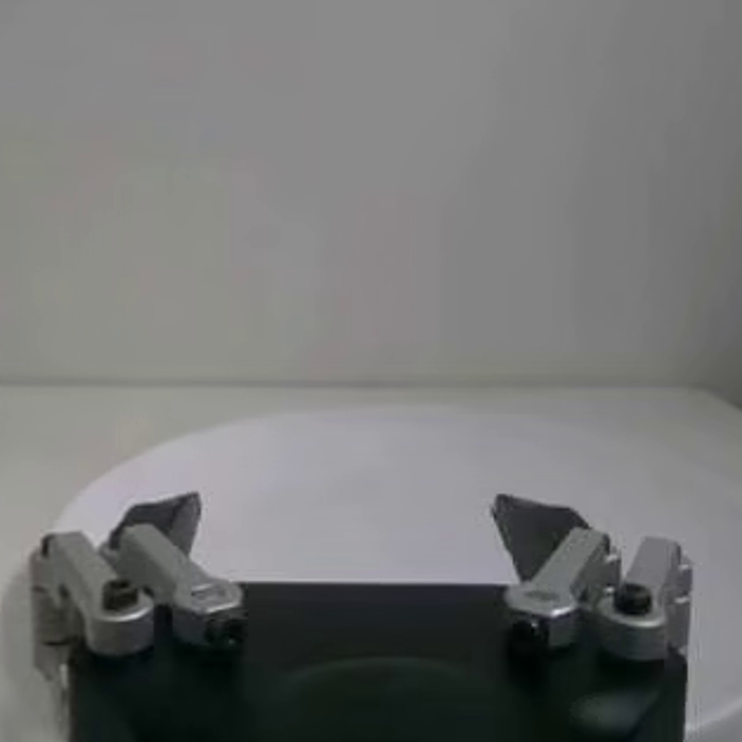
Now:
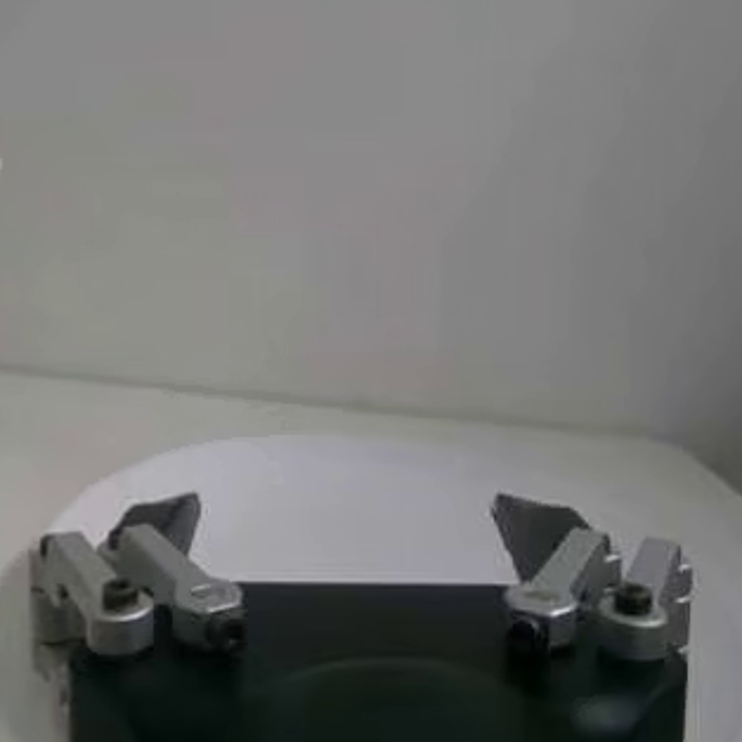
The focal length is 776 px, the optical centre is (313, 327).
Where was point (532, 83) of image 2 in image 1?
[517, 39]
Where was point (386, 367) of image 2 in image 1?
[397, 342]
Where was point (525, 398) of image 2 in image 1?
[542, 360]
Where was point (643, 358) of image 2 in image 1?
[658, 307]
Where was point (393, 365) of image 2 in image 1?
[404, 339]
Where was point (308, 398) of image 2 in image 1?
[321, 381]
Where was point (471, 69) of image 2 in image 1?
[453, 31]
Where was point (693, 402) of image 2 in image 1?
[714, 348]
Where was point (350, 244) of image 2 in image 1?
[349, 221]
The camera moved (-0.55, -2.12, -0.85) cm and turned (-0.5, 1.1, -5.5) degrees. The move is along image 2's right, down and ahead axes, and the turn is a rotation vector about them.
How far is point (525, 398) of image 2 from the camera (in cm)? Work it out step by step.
In image 1: (542, 360)
Lens distortion: small
With the camera's turn undone = (542, 360) rotated by (0.5, -1.1, 5.5) degrees = (522, 374)
Disparity in y = 374 - 398 = -24 px
Pixels from centre = 374 - 327 = 47 px
Depth = (focal length * move down - pixels from centre * move ahead) / disparity = (776 * (-2.12) - 47 * (-0.85)) / (-24) = (-1645.12 - (-39.95)) / (-24) = -1605.17 / (-24) = 66.9 cm
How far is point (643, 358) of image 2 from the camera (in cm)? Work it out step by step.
In image 1: (658, 307)
Lens distortion: small
With the camera's turn undone = (658, 307) rotated by (0.5, -1.1, 5.5) degrees = (641, 333)
Disparity in y = 333 - 358 = -25 px
Pixels from centre = 333 - 327 = 6 px
Depth = (focal length * move down - pixels from centre * move ahead) / disparity = (776 * (-2.12) - 6 * (-0.85)) / (-25) = (-1645.12 - (-5.1)) / (-25) = -1640.02 / (-25) = 65.6 cm
